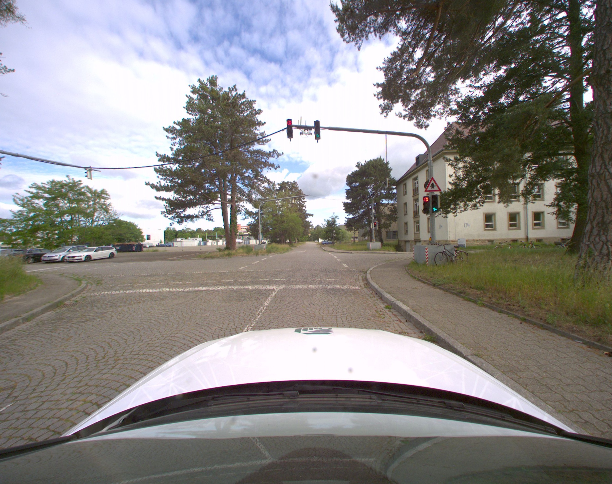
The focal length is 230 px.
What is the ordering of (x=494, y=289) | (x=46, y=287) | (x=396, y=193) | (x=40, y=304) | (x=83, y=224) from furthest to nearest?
(x=396, y=193)
(x=83, y=224)
(x=46, y=287)
(x=40, y=304)
(x=494, y=289)

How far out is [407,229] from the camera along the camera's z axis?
41.0 metres

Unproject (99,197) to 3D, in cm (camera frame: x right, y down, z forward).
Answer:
(-3101, -619, 3369)

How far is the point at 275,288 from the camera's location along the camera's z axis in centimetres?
756

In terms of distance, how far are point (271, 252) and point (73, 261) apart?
62.3 feet

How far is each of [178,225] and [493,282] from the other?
3128 cm

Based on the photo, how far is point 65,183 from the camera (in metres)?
30.3

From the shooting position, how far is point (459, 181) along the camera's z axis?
13.8m

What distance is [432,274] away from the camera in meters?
7.82

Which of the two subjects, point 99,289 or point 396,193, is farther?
point 396,193

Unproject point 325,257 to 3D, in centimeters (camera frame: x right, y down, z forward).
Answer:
(128, 140, 1994)

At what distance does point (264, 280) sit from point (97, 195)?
4029 centimetres

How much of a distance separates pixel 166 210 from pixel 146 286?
67.7ft

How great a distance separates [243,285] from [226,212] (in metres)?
23.6

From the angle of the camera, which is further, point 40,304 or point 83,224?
point 83,224

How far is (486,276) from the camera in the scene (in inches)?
223

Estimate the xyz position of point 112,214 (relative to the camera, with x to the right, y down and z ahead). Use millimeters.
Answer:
(-31076, -4081, 35962)

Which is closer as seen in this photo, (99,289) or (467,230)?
(99,289)

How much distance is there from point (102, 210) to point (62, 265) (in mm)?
17791

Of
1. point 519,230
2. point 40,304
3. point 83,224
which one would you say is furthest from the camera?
point 83,224

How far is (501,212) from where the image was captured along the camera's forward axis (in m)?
28.2

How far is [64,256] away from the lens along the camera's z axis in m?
23.2

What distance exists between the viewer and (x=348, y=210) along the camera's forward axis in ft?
141
